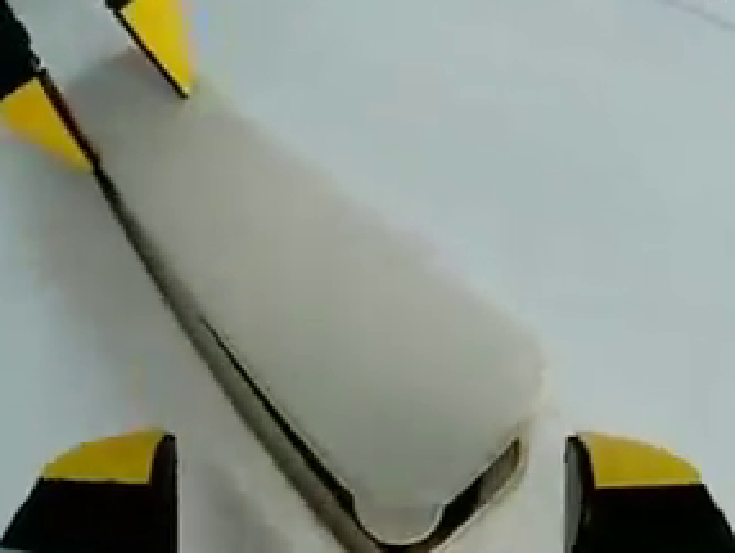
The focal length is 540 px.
Question: what depth is the point at (697, 212) at
[inches] A rough figure will do.
Answer: 7 inches.

Question: The point at (422, 495) — depth? [inches] A rough figure will do.
Answer: 4 inches.

Question: In terms of distance from the camera, does the point at (281, 245) exceed the point at (381, 356)?
Answer: Yes.

